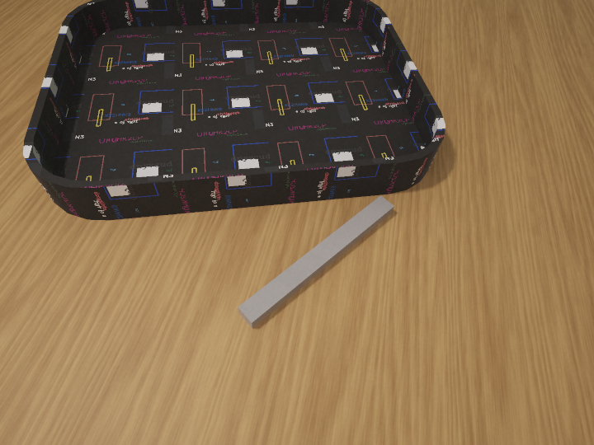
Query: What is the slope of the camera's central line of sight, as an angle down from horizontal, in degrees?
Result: 55 degrees
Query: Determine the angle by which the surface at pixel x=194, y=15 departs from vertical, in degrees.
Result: 0 degrees
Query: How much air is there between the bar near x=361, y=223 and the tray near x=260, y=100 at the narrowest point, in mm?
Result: 9 mm
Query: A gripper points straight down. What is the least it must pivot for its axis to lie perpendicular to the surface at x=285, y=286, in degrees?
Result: 0 degrees
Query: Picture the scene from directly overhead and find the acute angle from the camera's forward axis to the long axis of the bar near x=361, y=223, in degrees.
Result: 42 degrees
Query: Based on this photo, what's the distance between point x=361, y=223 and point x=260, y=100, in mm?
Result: 181 mm
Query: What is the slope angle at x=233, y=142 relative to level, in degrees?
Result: 0 degrees
